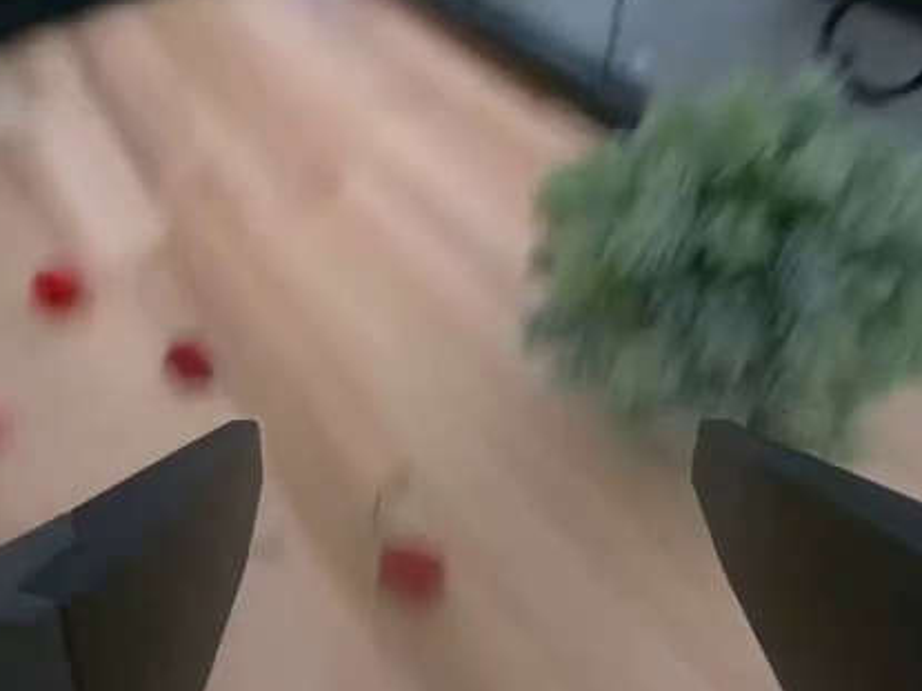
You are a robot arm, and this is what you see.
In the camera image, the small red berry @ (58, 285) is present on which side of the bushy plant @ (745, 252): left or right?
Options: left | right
left

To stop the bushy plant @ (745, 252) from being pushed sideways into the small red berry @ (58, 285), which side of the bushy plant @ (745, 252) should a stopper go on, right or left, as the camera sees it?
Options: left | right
left

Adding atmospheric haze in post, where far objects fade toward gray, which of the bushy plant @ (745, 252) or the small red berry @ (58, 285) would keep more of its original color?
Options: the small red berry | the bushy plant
the bushy plant

